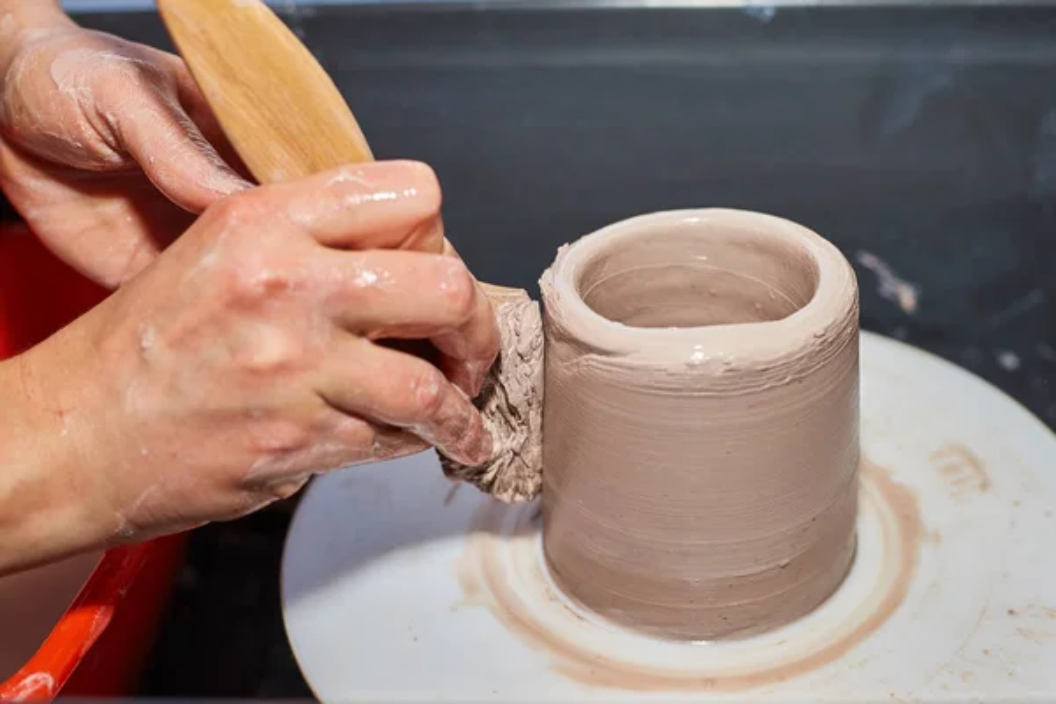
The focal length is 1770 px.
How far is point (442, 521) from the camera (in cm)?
64.1
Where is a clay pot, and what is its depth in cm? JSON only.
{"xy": [699, 421], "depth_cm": 54.5}
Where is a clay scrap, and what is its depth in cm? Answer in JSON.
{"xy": [511, 405], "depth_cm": 58.6}
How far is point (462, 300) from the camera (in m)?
0.509
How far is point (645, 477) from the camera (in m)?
0.558
